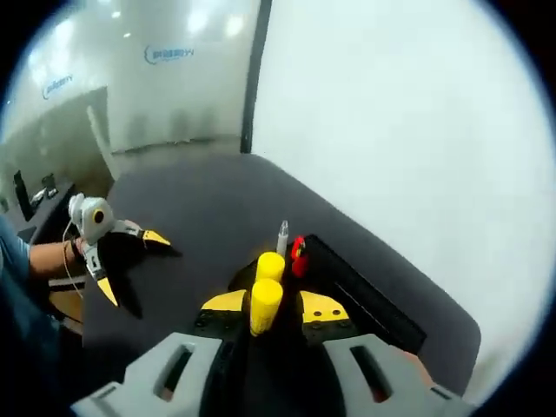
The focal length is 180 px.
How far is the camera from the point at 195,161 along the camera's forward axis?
78.1 cm

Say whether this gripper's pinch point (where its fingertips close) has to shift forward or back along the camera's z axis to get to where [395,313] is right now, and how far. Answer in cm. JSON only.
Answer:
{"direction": "forward", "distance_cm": 2.8}

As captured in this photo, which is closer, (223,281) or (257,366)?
(257,366)

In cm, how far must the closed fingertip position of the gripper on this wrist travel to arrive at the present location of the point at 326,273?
10.5

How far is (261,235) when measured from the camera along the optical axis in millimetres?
406

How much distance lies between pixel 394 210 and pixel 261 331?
1.333ft

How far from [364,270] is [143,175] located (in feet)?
2.672

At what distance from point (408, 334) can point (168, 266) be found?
383 millimetres

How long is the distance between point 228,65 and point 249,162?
0.529 m

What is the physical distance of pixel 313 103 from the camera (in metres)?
0.541

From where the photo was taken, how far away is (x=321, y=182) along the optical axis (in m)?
0.603

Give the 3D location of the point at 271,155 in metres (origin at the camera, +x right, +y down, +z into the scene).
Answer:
(-0.020, -0.246, 0.824)

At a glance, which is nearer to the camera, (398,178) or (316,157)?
(398,178)

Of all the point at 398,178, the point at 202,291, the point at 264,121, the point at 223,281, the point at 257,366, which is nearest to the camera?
the point at 257,366

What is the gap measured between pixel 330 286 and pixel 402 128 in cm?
38.6

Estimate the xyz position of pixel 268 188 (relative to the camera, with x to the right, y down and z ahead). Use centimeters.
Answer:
(-2.3, -6.5, 61.0)

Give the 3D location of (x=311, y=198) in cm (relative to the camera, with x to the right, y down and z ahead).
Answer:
(11.6, -3.2, 59.3)

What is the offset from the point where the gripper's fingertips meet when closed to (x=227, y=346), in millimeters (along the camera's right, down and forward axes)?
(-29, -4, -75)

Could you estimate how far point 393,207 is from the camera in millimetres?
398

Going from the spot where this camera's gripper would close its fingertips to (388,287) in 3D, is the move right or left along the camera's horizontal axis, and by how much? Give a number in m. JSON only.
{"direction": "right", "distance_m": 0.221}

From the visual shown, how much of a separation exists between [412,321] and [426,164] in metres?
0.329

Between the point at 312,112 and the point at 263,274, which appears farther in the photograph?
the point at 312,112

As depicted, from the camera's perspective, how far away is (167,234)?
0.359 m

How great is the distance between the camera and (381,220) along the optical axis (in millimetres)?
436

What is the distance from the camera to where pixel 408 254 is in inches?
14.73

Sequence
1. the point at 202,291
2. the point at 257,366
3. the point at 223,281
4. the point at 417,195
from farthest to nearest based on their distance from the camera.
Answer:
1. the point at 417,195
2. the point at 223,281
3. the point at 202,291
4. the point at 257,366

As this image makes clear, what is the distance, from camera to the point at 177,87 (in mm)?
631
